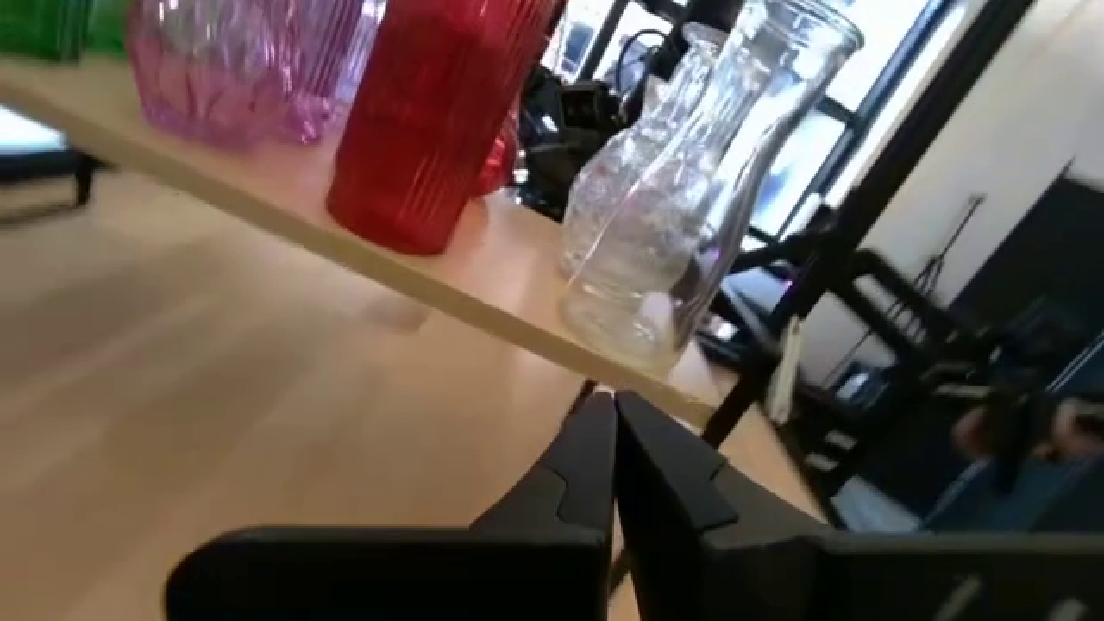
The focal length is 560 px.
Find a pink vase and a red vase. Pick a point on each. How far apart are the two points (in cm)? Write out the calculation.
Pink vase: pixel (213, 49), depth: about 19.5 cm
Red vase: pixel (457, 45), depth: about 19.8 cm
Gap in the image plane: about 8.6 cm
Depth gap = 19.8 - 19.5 = 0.3 cm
Distance = sqrt(gap in the image plane^2 + depth gap^2) = sqrt(8.6^2 + 0.3^2) = 8.6 cm
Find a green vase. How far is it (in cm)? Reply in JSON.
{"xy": [43, 33], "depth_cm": 21.0}
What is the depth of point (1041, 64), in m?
2.053
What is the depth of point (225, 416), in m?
0.298
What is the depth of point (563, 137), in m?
0.576
